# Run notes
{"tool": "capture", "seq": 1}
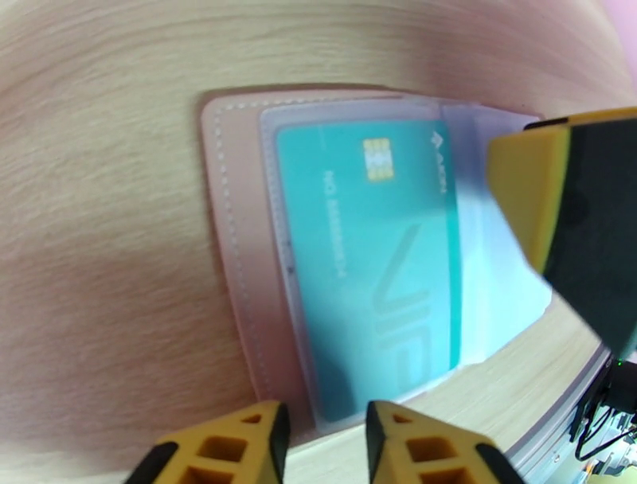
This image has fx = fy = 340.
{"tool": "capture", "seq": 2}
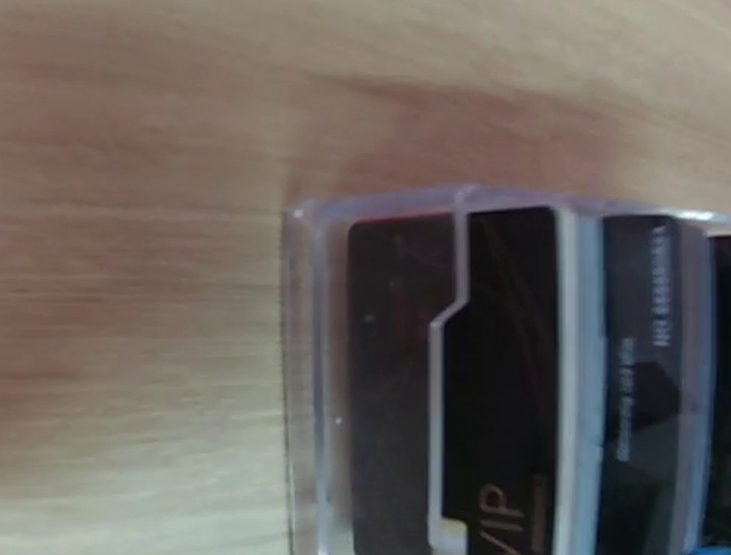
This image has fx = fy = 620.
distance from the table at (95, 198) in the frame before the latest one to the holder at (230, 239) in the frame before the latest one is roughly 4 centimeters
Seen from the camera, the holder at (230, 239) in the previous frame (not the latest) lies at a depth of 8 centimeters.
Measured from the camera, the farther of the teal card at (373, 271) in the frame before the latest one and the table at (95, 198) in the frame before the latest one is the teal card.
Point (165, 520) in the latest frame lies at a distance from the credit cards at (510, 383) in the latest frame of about 9 centimeters.
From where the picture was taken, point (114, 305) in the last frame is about 13 centimeters away.
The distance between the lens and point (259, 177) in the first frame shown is 8 centimeters.
